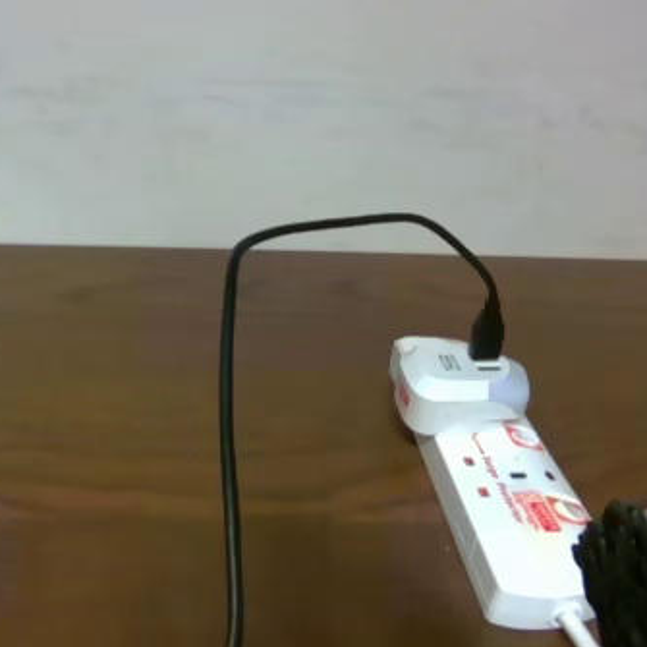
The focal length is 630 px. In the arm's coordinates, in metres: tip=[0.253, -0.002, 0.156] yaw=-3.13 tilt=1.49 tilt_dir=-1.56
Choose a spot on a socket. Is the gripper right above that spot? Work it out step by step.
Socket: at (518, 512)
Spot straight below the gripper: below the picture
Gap right in the picture ≈ 0.127 m
Gap up in the picture ≈ 0.155 m
Picture right, in the arm's axes = (cos(yaw), sin(yaw)) = (cos(-3.13), sin(-3.13)) = (-1.000, -0.012)
Picture up, in the arm's axes = (-sin(yaw), cos(yaw)) = (0.012, -1.000)
Move = gap right × picture right + gap up × picture up = 0.127 × (-1.000, -0.012) + 0.155 × (0.012, -1.000) = (-0.125, -0.157) m
Target = tip + move = (0.253, -0.002) + (-0.125, -0.157) = (0.128, -0.159) m
Distance to move = √((-0.125)² + (-0.157)²) = 0.201 m
Lined up (within 0.02 m)? 0.201 ≥ 0.02, so no
